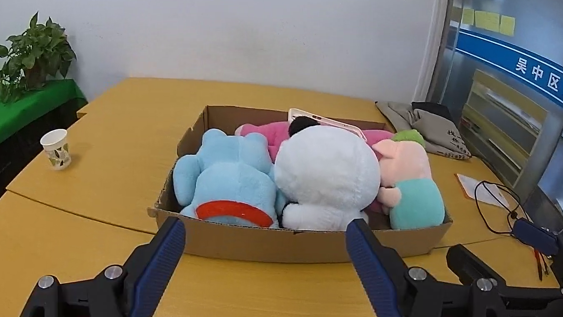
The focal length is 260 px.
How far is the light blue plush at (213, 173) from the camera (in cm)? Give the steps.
True size ≈ 14.4 cm
Endpoints: (174, 168), (274, 181)
Apparent size = √((274 − 174)² + (181 − 168)²) = 101 px
Depth = focal length × true size / apparent size = 260 × 14.4 / 101 = 37.1 cm
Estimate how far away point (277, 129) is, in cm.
52.0
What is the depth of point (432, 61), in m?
0.917
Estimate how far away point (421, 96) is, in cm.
100.7
